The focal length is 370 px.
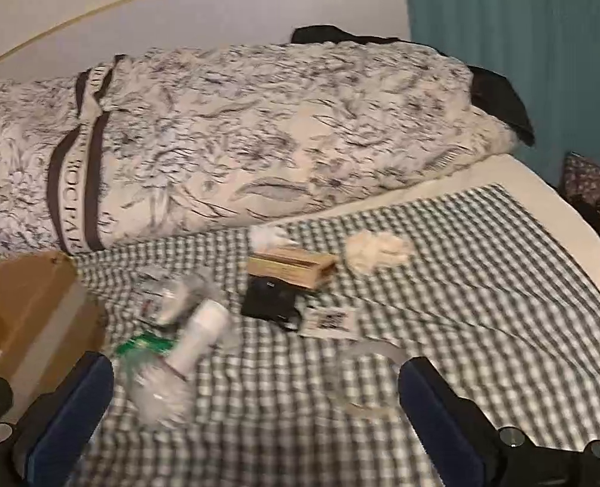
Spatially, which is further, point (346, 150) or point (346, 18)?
point (346, 18)

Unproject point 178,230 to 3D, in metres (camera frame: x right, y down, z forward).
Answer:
(-0.220, -0.025, 0.646)

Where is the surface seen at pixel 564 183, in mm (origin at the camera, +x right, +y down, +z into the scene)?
(1456, -329, 1616)

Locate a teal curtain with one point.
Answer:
(557, 31)

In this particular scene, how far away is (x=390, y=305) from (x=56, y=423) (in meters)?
0.440

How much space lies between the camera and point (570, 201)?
1587 mm

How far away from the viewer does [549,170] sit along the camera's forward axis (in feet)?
5.270

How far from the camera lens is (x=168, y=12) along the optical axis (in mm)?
1138

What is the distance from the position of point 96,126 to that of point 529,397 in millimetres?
924

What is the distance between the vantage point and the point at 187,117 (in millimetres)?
708

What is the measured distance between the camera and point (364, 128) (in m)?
0.701

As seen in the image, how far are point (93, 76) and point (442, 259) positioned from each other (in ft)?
3.231

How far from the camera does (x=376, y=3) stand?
1142 mm

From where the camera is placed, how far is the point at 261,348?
0.435 meters

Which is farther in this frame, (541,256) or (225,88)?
(225,88)

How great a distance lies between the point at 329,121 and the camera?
0.703m

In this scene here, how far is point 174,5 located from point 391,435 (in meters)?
1.461
